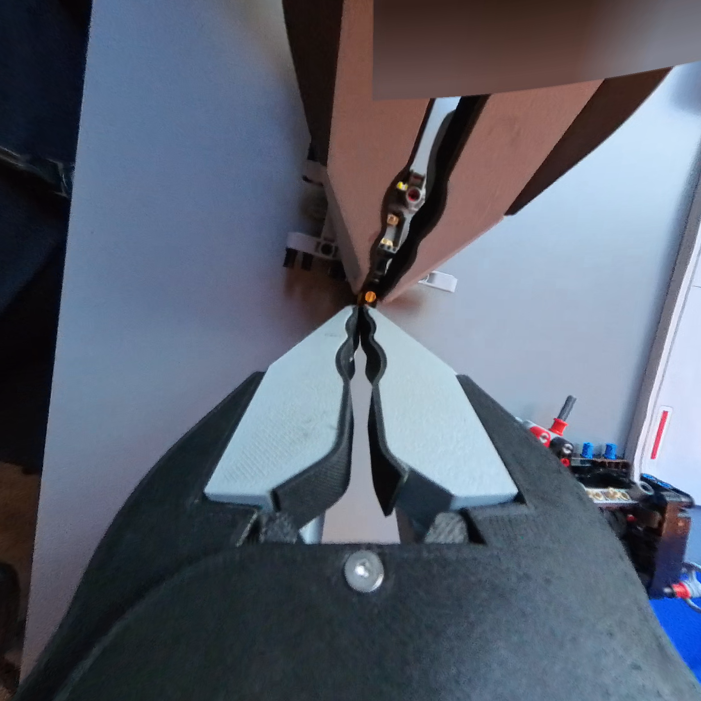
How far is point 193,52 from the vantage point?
158 millimetres

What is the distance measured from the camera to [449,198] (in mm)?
103

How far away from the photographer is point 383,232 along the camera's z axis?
11.5 centimetres

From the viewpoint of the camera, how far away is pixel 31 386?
25.7 centimetres

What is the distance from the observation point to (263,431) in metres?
0.079

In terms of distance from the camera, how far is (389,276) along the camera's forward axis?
0.462ft

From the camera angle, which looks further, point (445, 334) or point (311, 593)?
point (445, 334)

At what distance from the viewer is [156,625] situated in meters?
0.046

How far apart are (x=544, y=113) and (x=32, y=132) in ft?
0.818

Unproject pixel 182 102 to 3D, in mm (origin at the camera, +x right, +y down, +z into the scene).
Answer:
(-80, -120, 161)

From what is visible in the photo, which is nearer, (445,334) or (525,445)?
(525,445)

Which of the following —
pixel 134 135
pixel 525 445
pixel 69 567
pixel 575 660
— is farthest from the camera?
pixel 69 567

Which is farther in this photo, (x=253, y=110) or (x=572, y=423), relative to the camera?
(x=572, y=423)

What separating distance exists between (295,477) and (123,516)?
31 millimetres

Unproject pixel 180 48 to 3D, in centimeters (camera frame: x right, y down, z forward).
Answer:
(-8.0, -14.4, 15.8)

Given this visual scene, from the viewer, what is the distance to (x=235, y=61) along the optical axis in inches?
6.30

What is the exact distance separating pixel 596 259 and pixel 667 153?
72mm

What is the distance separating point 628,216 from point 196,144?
24.0 cm

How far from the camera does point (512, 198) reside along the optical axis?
10.1 cm

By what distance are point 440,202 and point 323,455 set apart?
0.290 feet

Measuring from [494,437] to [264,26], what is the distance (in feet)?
0.688

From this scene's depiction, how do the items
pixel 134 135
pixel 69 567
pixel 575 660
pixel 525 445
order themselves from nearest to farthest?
1. pixel 575 660
2. pixel 525 445
3. pixel 134 135
4. pixel 69 567

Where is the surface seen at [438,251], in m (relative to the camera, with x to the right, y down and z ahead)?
(0.033, -0.037, 0.120)
